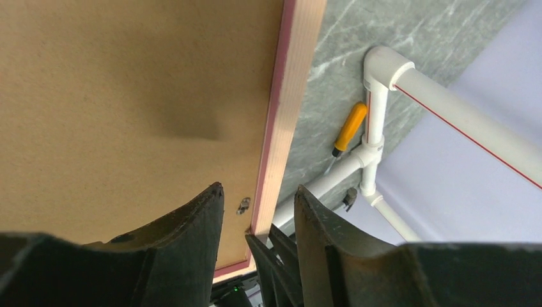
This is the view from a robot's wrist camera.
**Question:** Which object, the point at column 441, row 230 or the point at column 257, row 133, has more distance to the camera?
**Answer:** the point at column 441, row 230

**Question:** When you look at this photo, can you tell me which of the two, the point at column 326, row 52 or the point at column 76, row 217, is positioned farther away from the camera that took it?
**Answer:** the point at column 326, row 52

**Question:** distance from the point at column 76, row 217 to the point at column 257, row 133 (cm)?
**Answer:** 13.0 centimetres

**Question:** Would you say the point at column 212, row 209 or the point at column 423, row 85 is farther from the camera?
**Answer:** the point at column 423, row 85

**Question:** Measure how far the point at column 240, row 116 and the point at column 441, row 230 are from each other. Report lengths in cm.
**Answer:** 55.5 centimetres

**Question:** The point at column 212, row 209 from the point at column 326, row 52, distance (cm)?
**Answer:** 20.9 centimetres

**Question:** The point at column 240, row 116 — depth (cm)?
**Answer:** 18.5 centimetres

